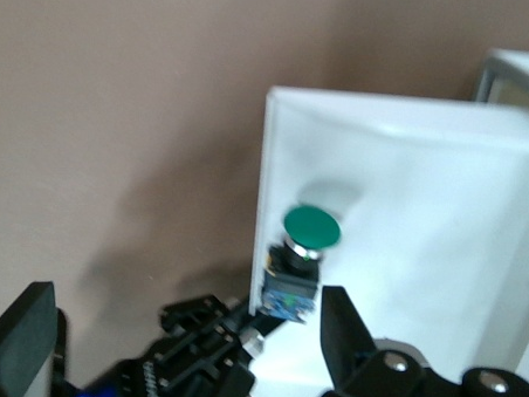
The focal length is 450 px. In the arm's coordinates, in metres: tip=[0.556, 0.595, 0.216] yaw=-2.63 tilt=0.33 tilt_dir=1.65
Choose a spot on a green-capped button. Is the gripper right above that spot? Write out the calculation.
Green-capped button: pixel (310, 226)
Spot straight below the gripper: (244, 96)
Error right in the image ≈ 0.051 m
Error up in the image ≈ -0.052 m
Image right, in the arm's axes = (cos(yaw), sin(yaw)) = (cos(-2.63), sin(-2.63)) = (-0.872, -0.490)
Image up, in the arm's axes = (-sin(yaw), cos(yaw)) = (0.490, -0.872)
Move = error right × image right + error up × image up = 0.051 × (-0.872, -0.490) + (-0.052) × (0.490, -0.872) = (-0.070, 0.020) m
Target = tip + move = (0.556, 0.595) + (-0.070, 0.020) = (0.486, 0.615) m
Distance to move = √((-0.070)² + 0.020²) = 0.073 m
Lined up (within 0.02 m)? 0.073 ≥ 0.02, so no
